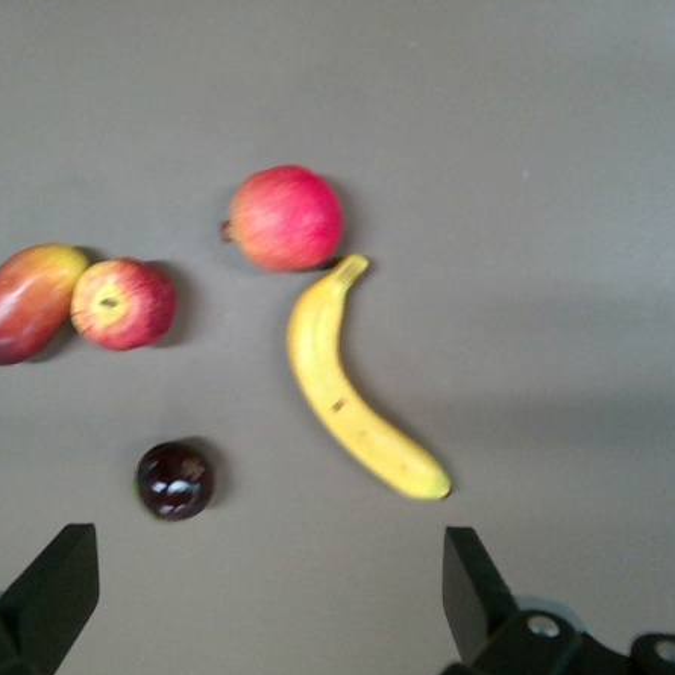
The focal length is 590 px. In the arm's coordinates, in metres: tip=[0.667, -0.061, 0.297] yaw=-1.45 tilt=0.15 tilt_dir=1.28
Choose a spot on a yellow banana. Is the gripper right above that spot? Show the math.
Yellow banana: at (348, 398)
Where the gripper would land: (343, 409)
Gap right in the picture ≈ 0.004 m
Gap up in the picture ≈ 0.008 m
Picture right, in the arm's axes = (cos(yaw), sin(yaw)) = (cos(-1.45), sin(-1.45)) = (0.121, -0.993)
Picture up, in the arm's axes = (-sin(yaw), cos(yaw)) = (0.993, 0.121)
Move = gap right · picture right + gap up · picture up = 0.004 · (0.121, -0.993) + 0.008 · (0.993, 0.121) = (0.008, -0.003) m
Goal = tip + move = (0.667, -0.061) + (0.008, -0.003) = (0.675, -0.064) m
Distance to move = √(0.008² + (-0.003)²) = 0.009 m
Lined up (within 0.02 m)? 0.009 < 0.02, so yes
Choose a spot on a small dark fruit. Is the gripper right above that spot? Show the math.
Small dark fruit: at (176, 480)
Where the gripper would land: (343, 409)
Gap right in the picture ≈ -0.123 m
Gap up in the picture ≈ -0.052 m
Picture right, in the arm's axes = (cos(yaw), sin(yaw)) = (cos(-1.45), sin(-1.45)) = (0.121, -0.993)
Picture up, in the arm's axes = (-sin(yaw), cos(yaw)) = (0.993, 0.121)
Move = gap right · picture right + gap up · picture up = -0.123 · (0.121, -0.993) + (-0.052) · (0.993, 0.121) = (-0.067, 0.116) m
Goal = tip + move = (0.667, -0.061) + (-0.067, 0.116) = (0.600, 0.055) m
Distance to move = √((-0.067)² + 0.116²) = 0.134 m
Lined up (within 0.02 m)? 0.134 ≥ 0.02, so no
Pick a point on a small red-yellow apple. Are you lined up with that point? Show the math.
Small red-yellow apple: at (122, 302)
Where the gripper would land: (343, 409)
Gap right in the picture ≈ -0.152 m
Gap up in the picture ≈ 0.080 m
Picture right, in the arm's axes = (cos(yaw), sin(yaw)) = (cos(-1.45), sin(-1.45)) = (0.121, -0.993)
Picture up, in the arm's axes = (-sin(yaw), cos(yaw)) = (0.993, 0.121)
Move = gap right · picture right + gap up · picture up = -0.152 · (0.121, -0.993) + 0.080 · (0.993, 0.121) = (0.061, 0.161) m
Goal = tip + move = (0.667, -0.061) + (0.061, 0.161) = (0.728, 0.100) m
Distance to move = √(0.061² + 0.161²) = 0.172 m
Lined up (within 0.02 m)? 0.172 ≥ 0.02, so no
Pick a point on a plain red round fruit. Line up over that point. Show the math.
Plain red round fruit: at (284, 216)
Where the gripper would land: (343, 409)
Gap right in the picture ≈ -0.033 m
Gap up in the picture ≈ 0.134 m
Picture right, in the arm's axes = (cos(yaw), sin(yaw)) = (cos(-1.45), sin(-1.45)) = (0.121, -0.993)
Picture up, in the arm's axes = (-sin(yaw), cos(yaw)) = (0.993, 0.121)
Move = gap right · picture right + gap up · picture up = -0.033 · (0.121, -0.993) + 0.134 · (0.993, 0.121) = (0.129, 0.049) m
Goal = tip + move = (0.667, -0.061) + (0.129, 0.049) = (0.796, -0.012) m
Distance to move = √(0.129² + 0.049²) = 0.138 m
Lined up to begin with (within 0.02 m)? 0.138 ≥ 0.02, so no
